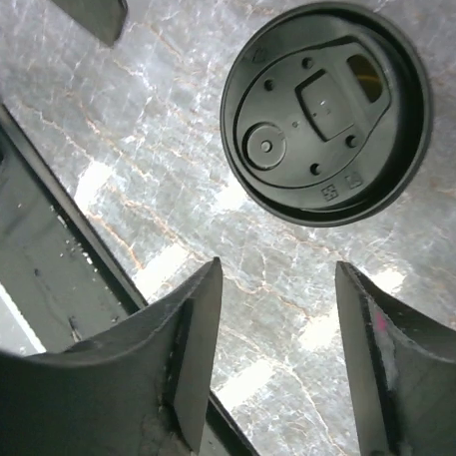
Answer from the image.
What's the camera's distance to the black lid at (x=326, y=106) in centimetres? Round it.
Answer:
15
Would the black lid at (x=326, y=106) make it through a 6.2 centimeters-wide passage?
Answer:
nope
